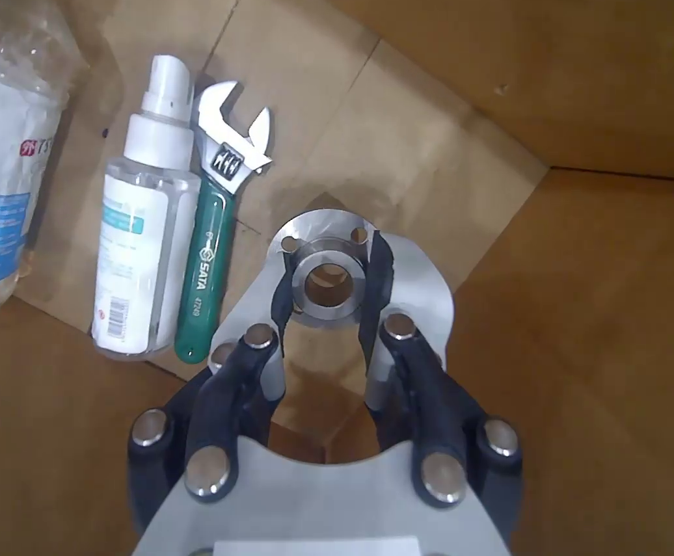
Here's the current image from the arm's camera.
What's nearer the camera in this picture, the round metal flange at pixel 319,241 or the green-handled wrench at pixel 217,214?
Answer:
the round metal flange
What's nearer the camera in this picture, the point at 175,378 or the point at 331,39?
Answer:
the point at 331,39
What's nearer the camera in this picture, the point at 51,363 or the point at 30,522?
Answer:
the point at 30,522
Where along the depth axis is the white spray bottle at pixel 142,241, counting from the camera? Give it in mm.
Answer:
127 mm
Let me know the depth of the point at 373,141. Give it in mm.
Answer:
147 mm
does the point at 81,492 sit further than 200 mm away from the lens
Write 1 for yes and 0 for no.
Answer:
0
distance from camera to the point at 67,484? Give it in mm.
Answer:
121 mm
